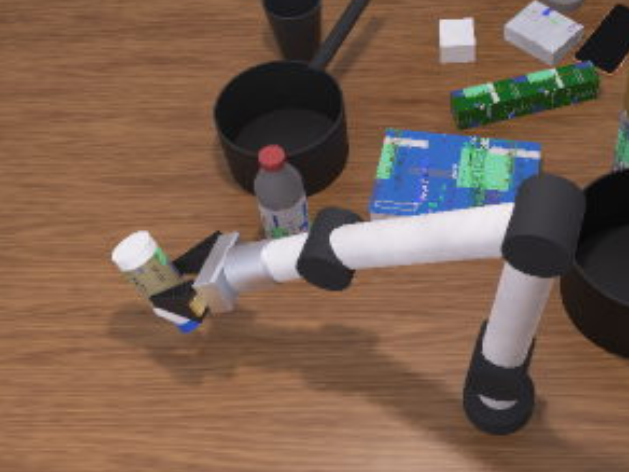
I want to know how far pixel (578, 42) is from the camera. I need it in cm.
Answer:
145
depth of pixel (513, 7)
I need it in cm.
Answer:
151
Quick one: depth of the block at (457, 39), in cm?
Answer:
144
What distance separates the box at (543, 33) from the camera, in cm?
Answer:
143
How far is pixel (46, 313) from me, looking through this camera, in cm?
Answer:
129
